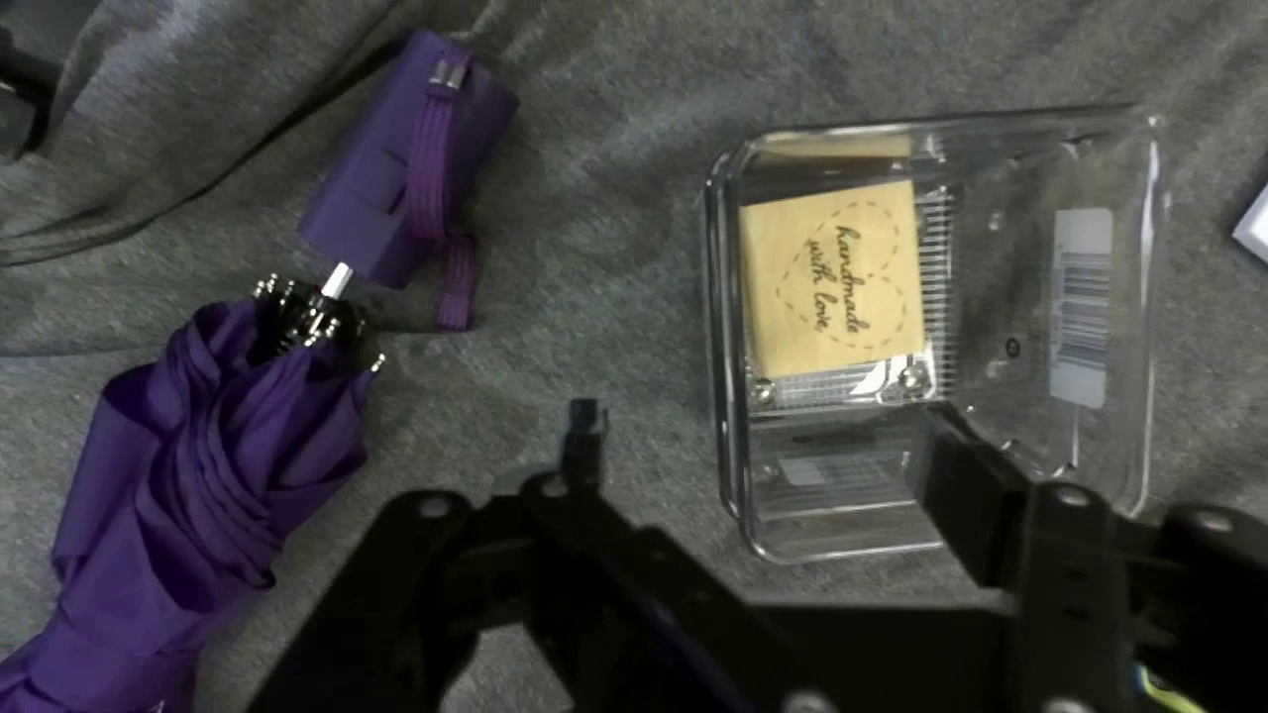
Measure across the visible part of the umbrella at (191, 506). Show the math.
Actual size: about 6.7 cm
Edges: (87, 434), (272, 563)
Size in pixels = sqrt((272 - 87)^2 + (563 - 434)^2) = 226 px
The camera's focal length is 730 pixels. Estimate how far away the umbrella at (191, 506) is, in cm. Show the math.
Distance from the camera = focal length * actual size / size in pixels = 730 * 6.7 / 226 = 21.6 cm
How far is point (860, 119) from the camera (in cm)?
26.1
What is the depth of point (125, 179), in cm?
22.4
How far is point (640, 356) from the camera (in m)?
0.274
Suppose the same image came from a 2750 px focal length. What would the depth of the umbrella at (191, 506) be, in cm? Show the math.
Distance from the camera = focal length * actual size / size in pixels = 2750 * 6.7 / 226 = 81.5 cm
